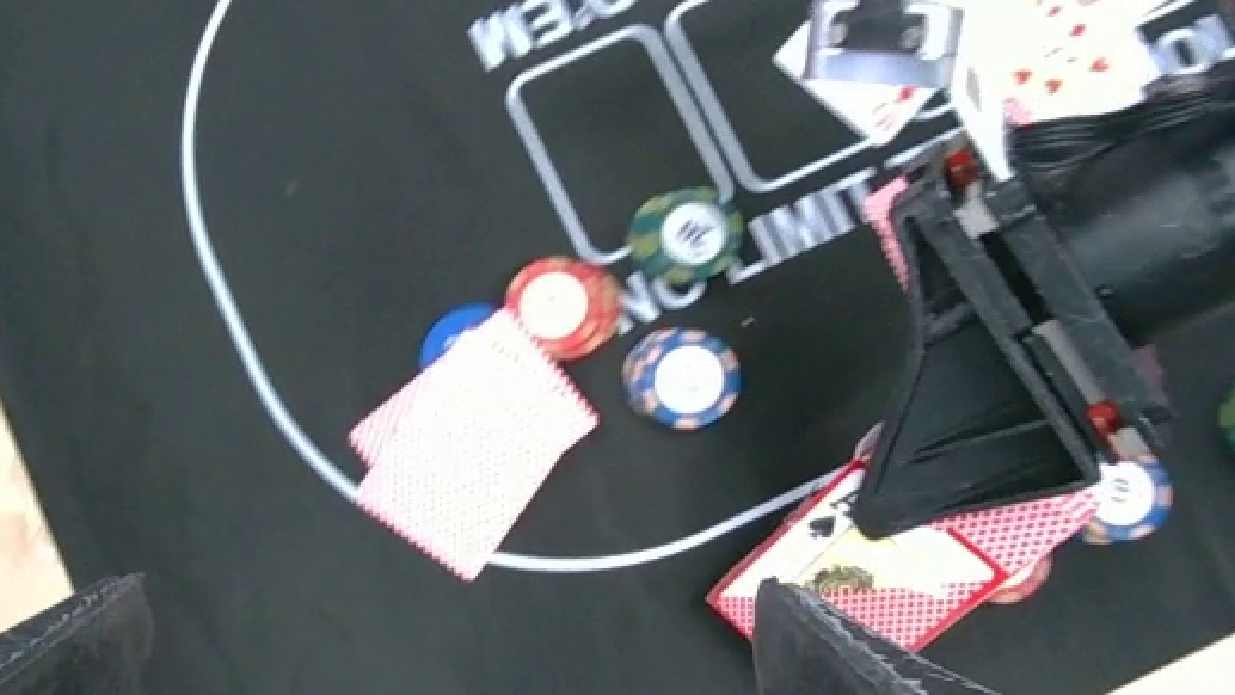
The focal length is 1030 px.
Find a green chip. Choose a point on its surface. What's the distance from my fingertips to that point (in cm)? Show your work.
Where the fingertips would meet: at (450, 596), depth ≈ 14.8 cm
Green chip: at (681, 225), depth ≈ 43.6 cm
Forward = object depth - fingertip depth = 43.6 - 14.8 = 28.8 cm
Right of the fingertips ≈ 8.3 cm
Down from the fingertips ≈ -11.0 cm
Distance = sqrt(forward^2 + right^2 + down^2) = sqrt(28.8^2 + 8.3^2 + (-11.0)^2) = 31.9 cm
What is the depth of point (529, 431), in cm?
43.1
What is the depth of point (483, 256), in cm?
45.0
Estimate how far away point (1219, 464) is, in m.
0.434
